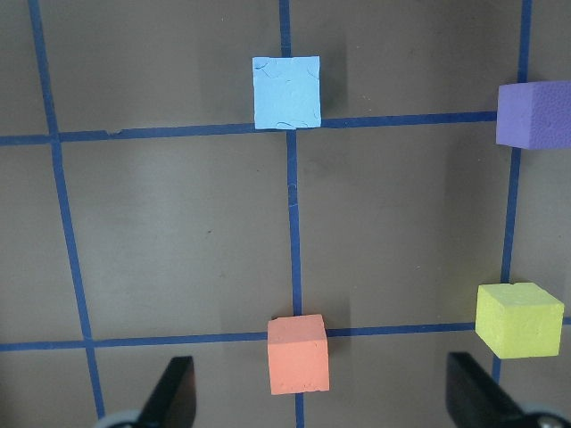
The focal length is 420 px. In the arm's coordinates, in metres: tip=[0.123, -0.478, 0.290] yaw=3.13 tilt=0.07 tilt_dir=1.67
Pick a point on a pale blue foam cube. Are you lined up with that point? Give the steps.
Pale blue foam cube: at (286, 82)
Spot straight below the gripper: (296, 219)
Gap right in the picture ≈ -0.009 m
Gap up in the picture ≈ 0.135 m
Picture right, in the arm's axes = (cos(yaw), sin(yaw)) = (cos(3.13), sin(3.13)) = (-1.000, 0.012)
Picture up, in the arm's axes = (-sin(yaw), cos(yaw)) = (-0.012, -1.000)
Move = gap right × picture right + gap up × picture up = -0.009 × (-1.000, 0.012) + 0.135 × (-0.012, -1.000) = (0.007, -0.135) m
Goal = tip + move = (0.123, -0.478) + (0.007, -0.135) = (0.130, -0.613) m
Length of the move = √(0.007² + (-0.135)²) = 0.135 m
Lined up (within 0.02 m)? 0.135 ≥ 0.02, so no
